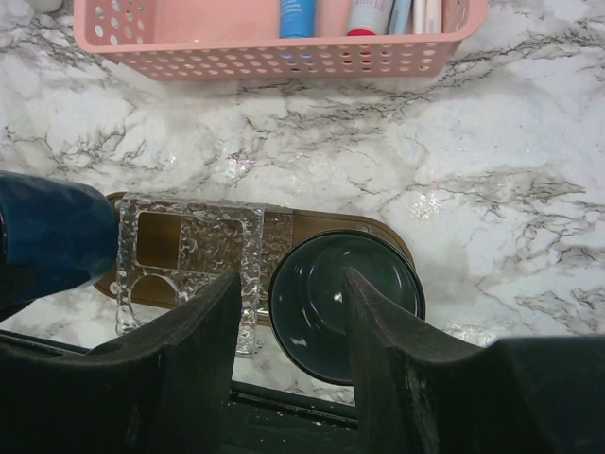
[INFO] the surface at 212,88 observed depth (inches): 13.8
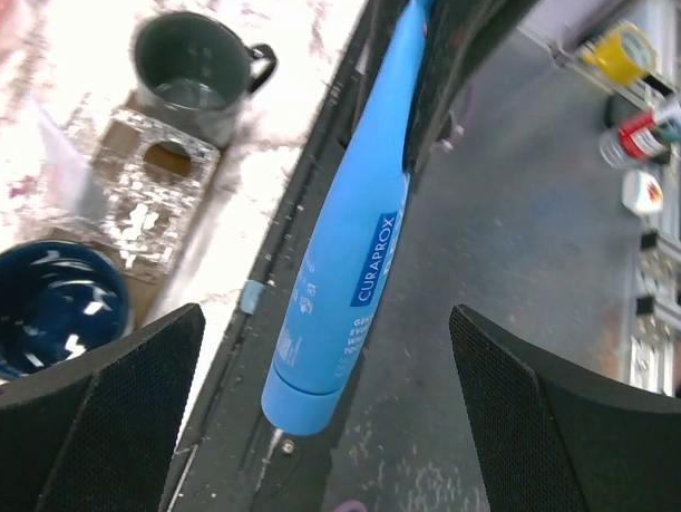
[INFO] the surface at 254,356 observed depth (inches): 16.2
